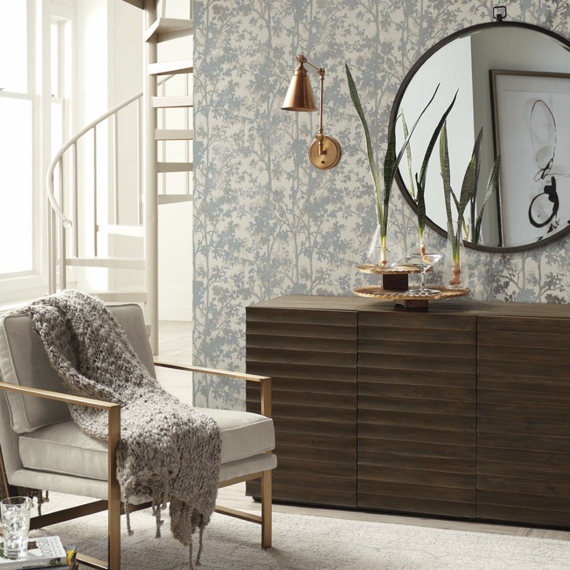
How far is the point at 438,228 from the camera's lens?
3.26m

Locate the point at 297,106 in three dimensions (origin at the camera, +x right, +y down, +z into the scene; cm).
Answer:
(5, -72, 314)

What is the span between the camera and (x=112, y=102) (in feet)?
22.3

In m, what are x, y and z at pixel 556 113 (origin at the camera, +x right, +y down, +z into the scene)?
(1.09, -0.69, 3.12)

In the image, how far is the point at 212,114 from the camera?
140 inches

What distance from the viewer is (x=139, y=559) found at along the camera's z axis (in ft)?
8.26

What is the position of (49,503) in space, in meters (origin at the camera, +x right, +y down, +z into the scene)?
(-0.91, 0.84, 2.99)

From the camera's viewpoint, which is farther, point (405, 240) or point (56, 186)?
point (56, 186)

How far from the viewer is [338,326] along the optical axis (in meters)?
2.95

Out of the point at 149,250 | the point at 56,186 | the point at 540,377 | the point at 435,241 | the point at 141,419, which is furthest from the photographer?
the point at 56,186

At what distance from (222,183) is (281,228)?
36 cm

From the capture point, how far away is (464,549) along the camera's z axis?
2584 millimetres

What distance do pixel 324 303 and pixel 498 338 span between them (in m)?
0.70

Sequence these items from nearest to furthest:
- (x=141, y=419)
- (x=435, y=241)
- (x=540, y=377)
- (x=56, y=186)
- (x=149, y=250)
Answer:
1. (x=141, y=419)
2. (x=540, y=377)
3. (x=435, y=241)
4. (x=149, y=250)
5. (x=56, y=186)

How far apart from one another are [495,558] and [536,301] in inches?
44.0

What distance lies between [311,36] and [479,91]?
0.77 meters

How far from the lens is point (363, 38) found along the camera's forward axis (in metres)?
3.32

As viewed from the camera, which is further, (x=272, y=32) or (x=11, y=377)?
(x=272, y=32)

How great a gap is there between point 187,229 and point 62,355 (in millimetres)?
4953

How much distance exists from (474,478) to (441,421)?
0.24 metres

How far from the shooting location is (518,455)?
9.10 ft

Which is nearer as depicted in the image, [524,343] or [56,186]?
[524,343]

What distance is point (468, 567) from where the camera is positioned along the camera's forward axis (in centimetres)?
244
